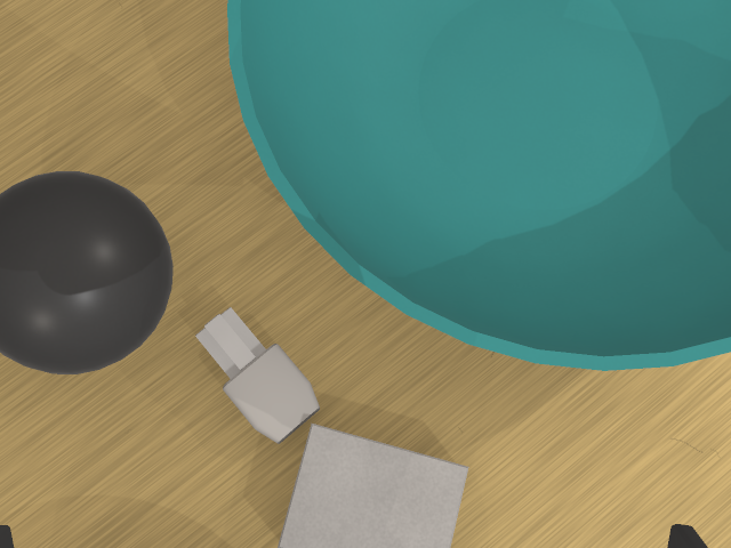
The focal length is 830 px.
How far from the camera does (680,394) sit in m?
0.22

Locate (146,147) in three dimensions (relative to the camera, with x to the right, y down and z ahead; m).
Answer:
(-0.062, -0.036, 0.230)

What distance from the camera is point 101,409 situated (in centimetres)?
21.3

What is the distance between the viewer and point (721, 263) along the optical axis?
0.21 meters

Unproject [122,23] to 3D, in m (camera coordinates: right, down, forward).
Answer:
(-0.071, -0.073, 0.238)

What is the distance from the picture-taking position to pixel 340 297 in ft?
0.73

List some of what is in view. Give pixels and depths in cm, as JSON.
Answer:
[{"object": "block", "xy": [370, 496], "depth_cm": 19.6}, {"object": "bowl", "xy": [546, 164], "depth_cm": 23.0}, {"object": "plug", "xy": [259, 378], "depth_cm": 20.4}, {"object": "ball", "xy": [66, 272], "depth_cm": 17.3}]

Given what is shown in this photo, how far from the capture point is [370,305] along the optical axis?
8.76 inches

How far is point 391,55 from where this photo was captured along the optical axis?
0.769 ft

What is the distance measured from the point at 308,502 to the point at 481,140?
108mm

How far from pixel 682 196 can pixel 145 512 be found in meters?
0.16

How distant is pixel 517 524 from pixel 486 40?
0.436 ft

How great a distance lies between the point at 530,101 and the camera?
23.4 centimetres

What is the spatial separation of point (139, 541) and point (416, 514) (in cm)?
7.0

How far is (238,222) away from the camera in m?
0.23
